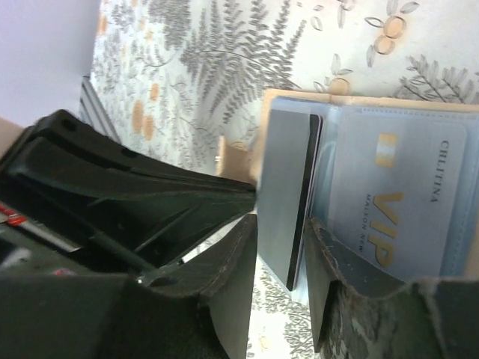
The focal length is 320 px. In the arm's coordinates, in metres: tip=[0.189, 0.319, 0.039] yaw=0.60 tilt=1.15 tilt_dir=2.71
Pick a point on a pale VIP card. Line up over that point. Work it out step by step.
Pale VIP card: pixel (398, 160)
Spot straight below the gripper: (326, 219)
Offset right in the picture ≈ 0.051 m
Offset up in the picture ≈ 0.025 m
Picture right, in the arm's axes = (cos(yaw), sin(yaw)) = (cos(0.60), sin(0.60)) = (0.825, 0.565)
Picture up, in the arm's axes = (-sin(yaw), cos(yaw)) = (-0.565, 0.825)
Move = offset right × picture right + offset up × picture up = 0.051 × (0.825, 0.565) + 0.025 × (-0.565, 0.825) = (0.028, 0.049) m
New position = tip + move = (0.189, 0.319) + (0.028, 0.049) = (0.217, 0.368) m
Distance to move = √(0.028² + 0.049²) = 0.056 m
Lined up to begin with (within 0.02 m)? 0.056 ≥ 0.02, so no
